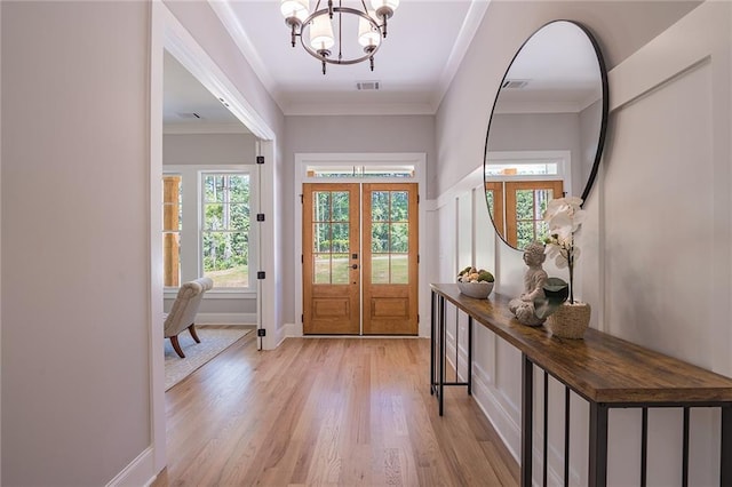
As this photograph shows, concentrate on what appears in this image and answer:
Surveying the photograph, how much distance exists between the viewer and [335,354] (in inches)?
149

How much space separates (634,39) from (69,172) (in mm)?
1957

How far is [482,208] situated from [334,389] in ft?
5.89

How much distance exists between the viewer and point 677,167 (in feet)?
3.19

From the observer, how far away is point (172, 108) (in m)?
4.54

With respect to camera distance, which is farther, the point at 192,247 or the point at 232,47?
the point at 192,247

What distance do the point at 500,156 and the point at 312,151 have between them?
293 centimetres

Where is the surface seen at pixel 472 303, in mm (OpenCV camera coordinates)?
(576, 323, 1931)

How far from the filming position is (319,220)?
457 cm

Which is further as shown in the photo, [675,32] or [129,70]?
[129,70]

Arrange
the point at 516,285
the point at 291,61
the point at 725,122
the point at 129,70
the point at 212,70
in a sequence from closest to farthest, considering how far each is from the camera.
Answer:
the point at 725,122 < the point at 129,70 < the point at 516,285 < the point at 212,70 < the point at 291,61

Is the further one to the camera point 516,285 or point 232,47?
point 232,47

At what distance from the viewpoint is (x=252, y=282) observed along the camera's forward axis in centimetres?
537

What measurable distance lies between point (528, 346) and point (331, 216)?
3.64 metres

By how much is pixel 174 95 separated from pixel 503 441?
4.66 m

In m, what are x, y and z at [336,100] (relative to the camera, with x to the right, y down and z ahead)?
(-0.35, -1.73, 4.32)

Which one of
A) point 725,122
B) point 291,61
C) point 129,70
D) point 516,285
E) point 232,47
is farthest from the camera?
point 291,61

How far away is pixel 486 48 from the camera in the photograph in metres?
2.54

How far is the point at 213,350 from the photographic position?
399 cm

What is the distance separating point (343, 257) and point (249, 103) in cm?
211

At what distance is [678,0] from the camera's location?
969 millimetres

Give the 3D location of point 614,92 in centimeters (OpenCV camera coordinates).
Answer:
(83, -51, 120)

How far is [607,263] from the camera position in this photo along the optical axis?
4.10ft
